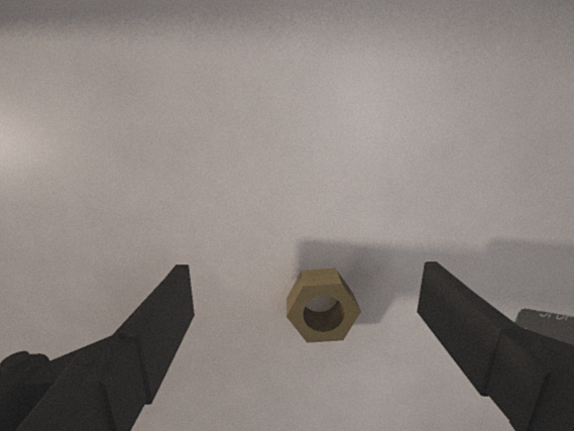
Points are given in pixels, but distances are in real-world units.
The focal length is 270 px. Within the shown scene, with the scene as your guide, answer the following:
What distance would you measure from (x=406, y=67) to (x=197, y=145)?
10.2cm

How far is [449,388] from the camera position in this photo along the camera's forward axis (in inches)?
6.49

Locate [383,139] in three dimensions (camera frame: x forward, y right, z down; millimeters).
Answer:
(128, 46, -36)

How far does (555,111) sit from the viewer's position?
4.88 inches

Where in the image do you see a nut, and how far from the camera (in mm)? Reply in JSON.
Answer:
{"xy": [324, 320], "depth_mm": 144}

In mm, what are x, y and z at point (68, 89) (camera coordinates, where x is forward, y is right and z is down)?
(124, -99, -57)

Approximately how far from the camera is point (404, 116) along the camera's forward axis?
0.125 metres

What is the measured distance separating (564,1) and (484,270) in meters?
0.125

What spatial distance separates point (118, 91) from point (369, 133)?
117 mm

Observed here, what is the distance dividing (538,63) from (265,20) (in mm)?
122

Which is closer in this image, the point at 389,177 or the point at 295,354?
the point at 389,177

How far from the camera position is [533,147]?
0.421 feet

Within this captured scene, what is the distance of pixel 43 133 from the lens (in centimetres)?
12.9

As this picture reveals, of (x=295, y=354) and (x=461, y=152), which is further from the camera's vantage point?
(x=295, y=354)

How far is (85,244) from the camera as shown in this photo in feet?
0.468

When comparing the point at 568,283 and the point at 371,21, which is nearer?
the point at 371,21

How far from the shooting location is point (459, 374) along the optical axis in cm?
16.2

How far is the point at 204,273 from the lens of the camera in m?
0.146
